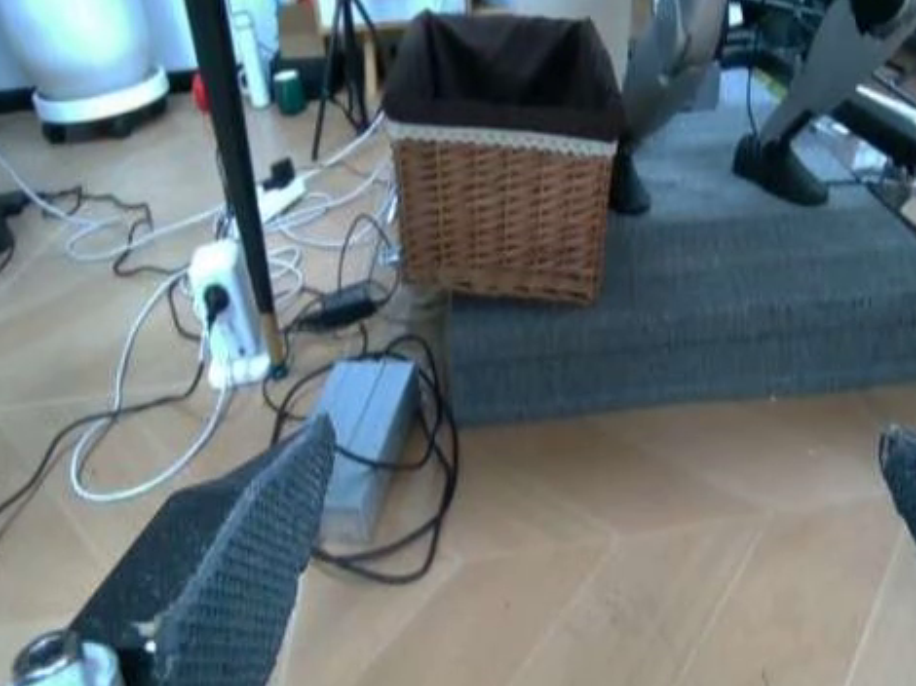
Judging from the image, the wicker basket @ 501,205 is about 28.8 centimeters long.
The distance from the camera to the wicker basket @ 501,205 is 88.2 centimeters.
